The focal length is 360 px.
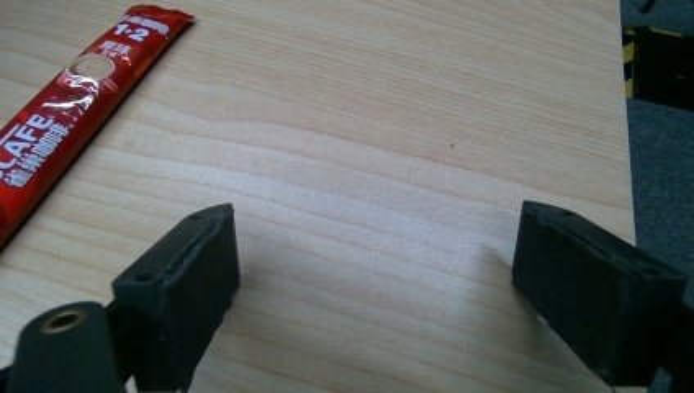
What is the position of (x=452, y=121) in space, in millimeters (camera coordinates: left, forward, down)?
(-39, 130, -27)

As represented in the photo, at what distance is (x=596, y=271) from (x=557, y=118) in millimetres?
86

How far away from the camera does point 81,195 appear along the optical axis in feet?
0.377

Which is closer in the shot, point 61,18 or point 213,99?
point 213,99

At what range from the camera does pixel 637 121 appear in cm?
92.9

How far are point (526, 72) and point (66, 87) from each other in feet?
0.563

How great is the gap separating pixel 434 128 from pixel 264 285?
0.079m

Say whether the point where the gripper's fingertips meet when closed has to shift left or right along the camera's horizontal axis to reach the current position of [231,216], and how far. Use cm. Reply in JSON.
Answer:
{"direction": "left", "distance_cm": 3.5}

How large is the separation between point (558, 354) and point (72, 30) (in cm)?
21.9

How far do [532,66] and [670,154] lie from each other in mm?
1036

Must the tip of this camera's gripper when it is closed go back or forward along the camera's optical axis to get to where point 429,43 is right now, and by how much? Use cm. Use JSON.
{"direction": "forward", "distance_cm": 3.8}

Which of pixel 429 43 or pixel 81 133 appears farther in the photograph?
pixel 429 43

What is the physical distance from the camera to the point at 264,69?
0.468ft

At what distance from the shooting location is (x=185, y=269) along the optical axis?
0.062m

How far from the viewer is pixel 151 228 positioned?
109 mm

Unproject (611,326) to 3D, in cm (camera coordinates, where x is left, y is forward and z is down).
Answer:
(-4.6, 6.1, 2.2)

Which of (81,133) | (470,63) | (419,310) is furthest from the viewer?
(470,63)

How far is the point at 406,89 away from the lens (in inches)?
5.42

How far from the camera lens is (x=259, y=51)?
5.83 inches

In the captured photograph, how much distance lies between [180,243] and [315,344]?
46 mm

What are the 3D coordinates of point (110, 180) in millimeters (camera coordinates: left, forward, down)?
(78, 118, -5)

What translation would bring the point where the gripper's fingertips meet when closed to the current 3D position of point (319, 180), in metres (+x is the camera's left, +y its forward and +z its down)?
(0.018, 0.005, -0.012)

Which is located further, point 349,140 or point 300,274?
point 349,140

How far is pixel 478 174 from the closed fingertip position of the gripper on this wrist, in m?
0.039

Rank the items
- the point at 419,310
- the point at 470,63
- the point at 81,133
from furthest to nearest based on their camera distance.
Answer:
the point at 470,63 > the point at 81,133 > the point at 419,310

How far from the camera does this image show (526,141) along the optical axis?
0.413ft

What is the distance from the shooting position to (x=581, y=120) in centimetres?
13.1
